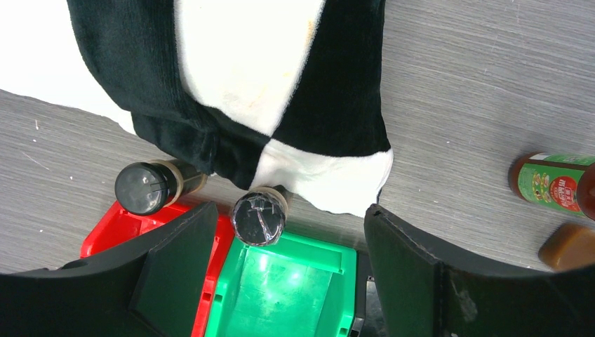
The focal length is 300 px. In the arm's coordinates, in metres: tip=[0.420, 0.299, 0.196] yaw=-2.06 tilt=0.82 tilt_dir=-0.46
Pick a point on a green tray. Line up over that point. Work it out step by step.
Green tray: pixel (285, 283)
Going straight down, the gripper lands at: (294, 185)
Gap right in the image ≈ -0.012 m
Gap up in the image ≈ -0.116 m
Image right, in the arm's axes = (cos(yaw), sin(yaw)) = (cos(-2.06), sin(-2.06)) = (-0.470, -0.883)
Image up, in the arm's axes = (-sin(yaw), cos(yaw)) = (0.883, -0.470)
Move = gap right × image right + gap up × image up = -0.012 × (-0.470, -0.883) + (-0.116) × (0.883, -0.470) = (-0.097, 0.065) m
Goal = tip + move = (0.420, 0.299) + (-0.097, 0.065) = (0.323, 0.364) m
Length of the move = √((-0.097)² + 0.065²) = 0.117 m
Already lined up (within 0.02 m)? 0.117 ≥ 0.02, so no
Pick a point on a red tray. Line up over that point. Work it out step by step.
Red tray: pixel (121, 226)
Going straight down, the gripper lands at: (294, 185)
Gap right in the image ≈ -0.172 m
Gap up in the image ≈ -0.042 m
Image right, in the arm's axes = (cos(yaw), sin(yaw)) = (cos(-2.06), sin(-2.06)) = (-0.470, -0.883)
Image up, in the arm's axes = (-sin(yaw), cos(yaw)) = (0.883, -0.470)
Move = gap right × image right + gap up × image up = -0.172 × (-0.470, -0.883) + (-0.042) × (0.883, -0.470) = (0.044, 0.172) m
Goal = tip + move = (0.420, 0.299) + (0.044, 0.172) = (0.464, 0.471) m
Length of the move = √(0.044² + 0.172²) = 0.178 m
Already lined up (within 0.02 m)? 0.178 ≥ 0.02, so no
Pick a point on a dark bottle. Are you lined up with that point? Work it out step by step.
Dark bottle: pixel (154, 182)
Going straight down, the gripper lands at: (294, 185)
Gap right in the image ≈ -0.103 m
Gap up in the image ≈ 0.008 m
Image right, in the arm's axes = (cos(yaw), sin(yaw)) = (cos(-2.06), sin(-2.06)) = (-0.470, -0.883)
Image up, in the arm's axes = (-sin(yaw), cos(yaw)) = (0.883, -0.470)
Move = gap right × image right + gap up × image up = -0.103 × (-0.470, -0.883) + 0.008 × (0.883, -0.470) = (0.055, 0.087) m
Goal = tip + move = (0.420, 0.299) + (0.055, 0.087) = (0.475, 0.386) m
Length of the move = √(0.055² + 0.087²) = 0.103 m
Lined up (within 0.02 m)? 0.103 ≥ 0.02, so no
